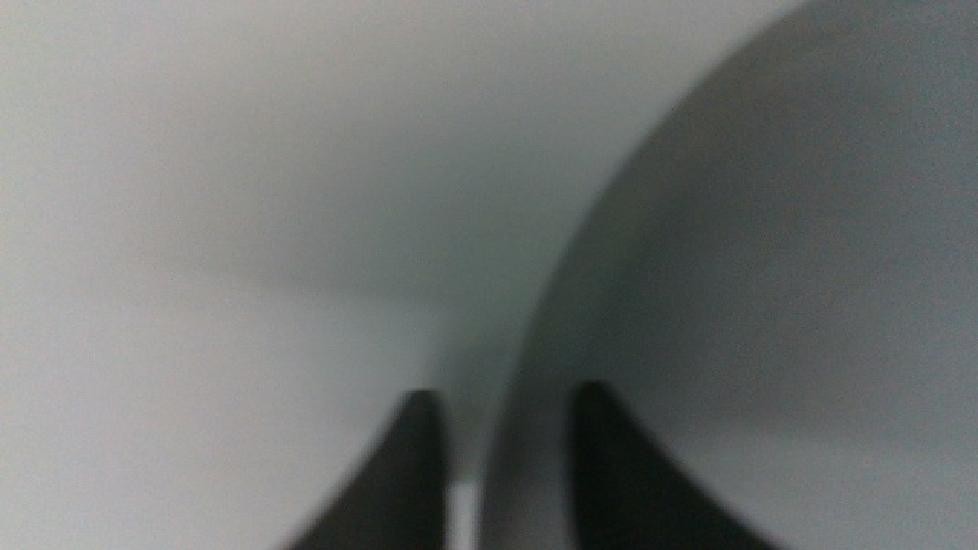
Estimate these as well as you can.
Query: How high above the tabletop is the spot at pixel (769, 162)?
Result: ~0.0 centimetres
